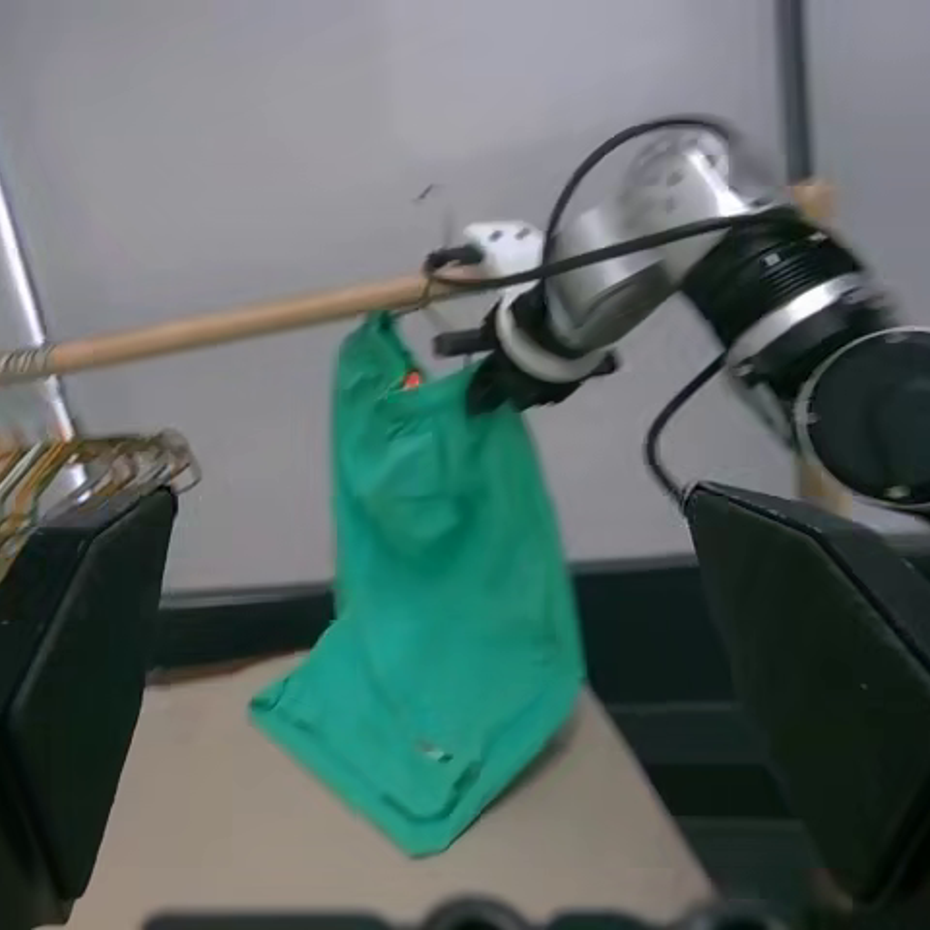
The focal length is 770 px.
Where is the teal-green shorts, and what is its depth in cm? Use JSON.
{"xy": [444, 601], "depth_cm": 57.4}
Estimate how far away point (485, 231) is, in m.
0.482
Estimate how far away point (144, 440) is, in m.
0.748
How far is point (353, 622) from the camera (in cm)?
60.8
